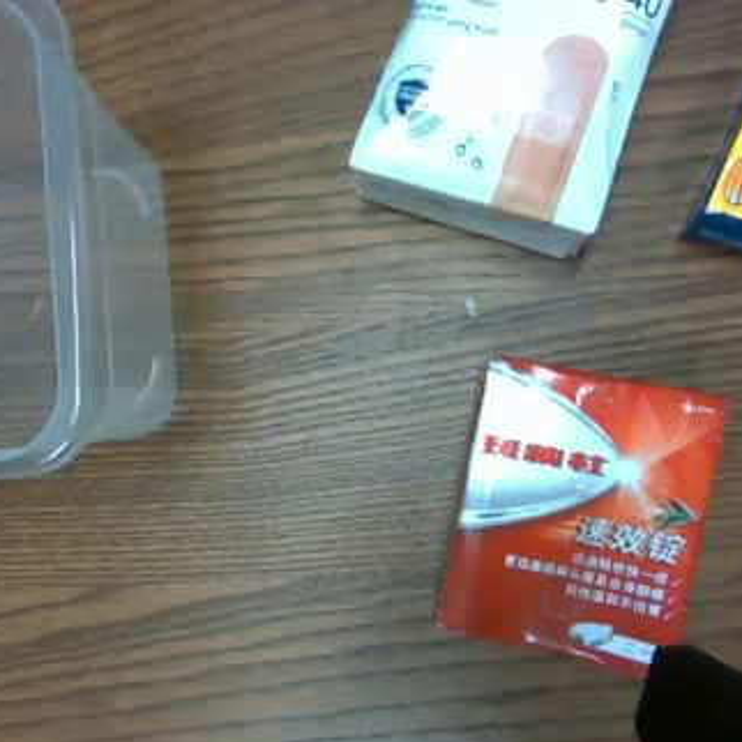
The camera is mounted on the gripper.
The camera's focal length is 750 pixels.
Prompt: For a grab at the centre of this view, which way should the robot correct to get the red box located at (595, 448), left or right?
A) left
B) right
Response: B

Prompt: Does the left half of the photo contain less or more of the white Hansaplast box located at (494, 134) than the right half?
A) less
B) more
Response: A

